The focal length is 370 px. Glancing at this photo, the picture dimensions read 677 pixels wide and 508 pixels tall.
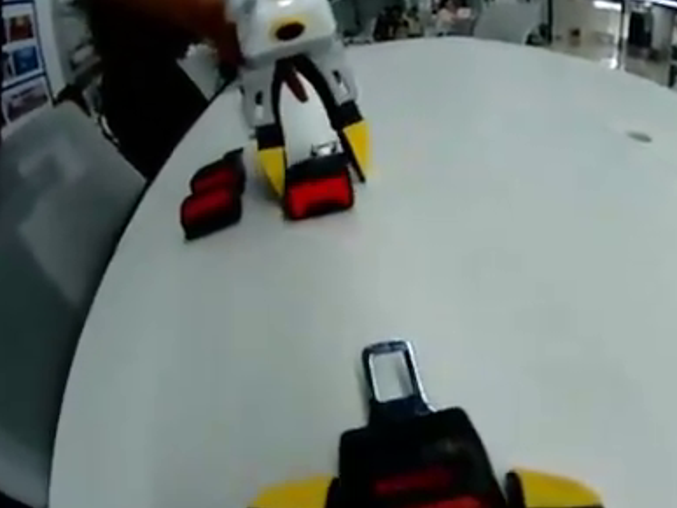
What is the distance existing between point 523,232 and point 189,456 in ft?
0.76

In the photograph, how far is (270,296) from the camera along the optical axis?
21.7cm

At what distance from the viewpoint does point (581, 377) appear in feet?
0.43

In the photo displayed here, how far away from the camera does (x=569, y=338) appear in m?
0.15

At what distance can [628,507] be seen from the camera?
7.9cm

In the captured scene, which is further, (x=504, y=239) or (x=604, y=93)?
(x=604, y=93)

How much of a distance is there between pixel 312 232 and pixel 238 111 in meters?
0.58

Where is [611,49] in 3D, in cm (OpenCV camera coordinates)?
(384.7, -340.8, 388.5)

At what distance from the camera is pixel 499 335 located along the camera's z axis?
15.9 cm

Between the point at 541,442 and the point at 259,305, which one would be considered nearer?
the point at 541,442

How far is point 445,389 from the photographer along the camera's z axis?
0.14 meters

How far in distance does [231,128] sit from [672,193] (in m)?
0.63

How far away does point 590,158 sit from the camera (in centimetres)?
29.8

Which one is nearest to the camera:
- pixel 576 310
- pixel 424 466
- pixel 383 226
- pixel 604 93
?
pixel 424 466

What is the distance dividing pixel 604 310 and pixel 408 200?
0.16m

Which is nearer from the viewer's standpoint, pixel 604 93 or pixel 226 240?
pixel 226 240

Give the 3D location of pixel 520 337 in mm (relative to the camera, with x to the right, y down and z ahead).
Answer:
(85, 38, 155)

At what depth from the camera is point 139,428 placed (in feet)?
0.52

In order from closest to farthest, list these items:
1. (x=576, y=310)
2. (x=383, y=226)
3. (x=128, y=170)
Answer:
(x=576, y=310) < (x=383, y=226) < (x=128, y=170)

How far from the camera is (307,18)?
9.41 inches

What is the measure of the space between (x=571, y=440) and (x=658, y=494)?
0.154 ft

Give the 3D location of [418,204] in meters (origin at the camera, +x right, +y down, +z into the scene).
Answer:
(0.058, -0.038, 0.267)

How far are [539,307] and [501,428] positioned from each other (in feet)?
0.24
